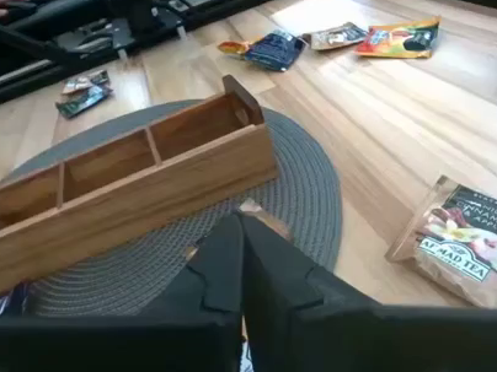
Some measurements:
(1) Along the approach direction, how far is the tan sachet near [477, 243] past the fingertips in centimeters? Answer in JSON.
Solution: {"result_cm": 8.8}
(2) Before grasping the tan sachet near [477, 243], what lateral and vertical alignment move is needed in centimeters? Answer in JSON. Use signs: + is right and up.
Solution: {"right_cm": 13.7, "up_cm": -5.8}
